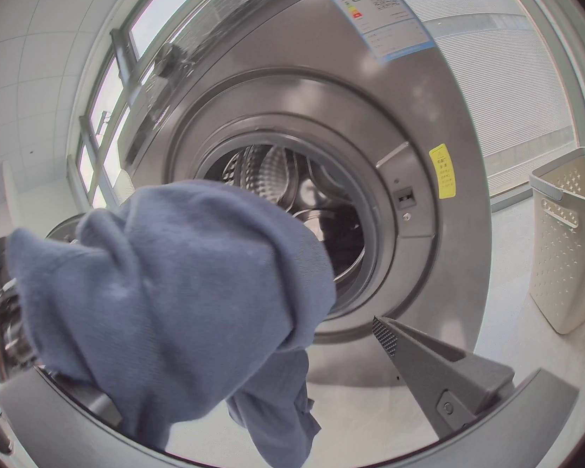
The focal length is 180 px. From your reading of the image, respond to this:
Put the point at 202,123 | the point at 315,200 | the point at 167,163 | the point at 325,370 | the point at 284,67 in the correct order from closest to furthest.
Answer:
the point at 284,67
the point at 202,123
the point at 167,163
the point at 325,370
the point at 315,200

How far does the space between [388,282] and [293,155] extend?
0.389 meters

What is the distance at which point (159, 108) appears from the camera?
0.690 feet

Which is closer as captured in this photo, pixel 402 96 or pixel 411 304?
pixel 402 96

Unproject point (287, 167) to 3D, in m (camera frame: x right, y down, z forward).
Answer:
(-0.014, -0.186, 0.488)

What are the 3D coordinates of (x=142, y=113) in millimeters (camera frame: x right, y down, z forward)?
(-266, -215, 224)

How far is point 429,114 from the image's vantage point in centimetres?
12.8

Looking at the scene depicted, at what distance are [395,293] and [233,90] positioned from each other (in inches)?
13.39

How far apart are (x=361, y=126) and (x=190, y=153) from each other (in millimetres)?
247

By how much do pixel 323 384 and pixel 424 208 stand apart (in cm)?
52.6

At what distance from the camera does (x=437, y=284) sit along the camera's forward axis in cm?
19.7

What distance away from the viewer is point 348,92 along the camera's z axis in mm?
147

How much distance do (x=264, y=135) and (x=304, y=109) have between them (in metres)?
0.055

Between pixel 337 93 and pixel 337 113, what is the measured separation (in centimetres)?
2.1

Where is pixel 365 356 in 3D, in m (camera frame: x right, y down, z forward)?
(0.144, 0.240, 0.306)

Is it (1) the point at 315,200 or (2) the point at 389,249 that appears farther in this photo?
(1) the point at 315,200

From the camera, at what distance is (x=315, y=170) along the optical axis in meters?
0.463

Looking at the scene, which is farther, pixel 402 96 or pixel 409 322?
pixel 409 322

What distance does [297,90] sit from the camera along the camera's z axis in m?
0.162

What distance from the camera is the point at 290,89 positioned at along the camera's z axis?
0.536 feet

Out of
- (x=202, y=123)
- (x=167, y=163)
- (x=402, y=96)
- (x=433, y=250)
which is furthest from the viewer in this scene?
(x=167, y=163)

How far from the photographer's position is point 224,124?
209 mm

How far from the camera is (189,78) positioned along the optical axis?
0.178 metres
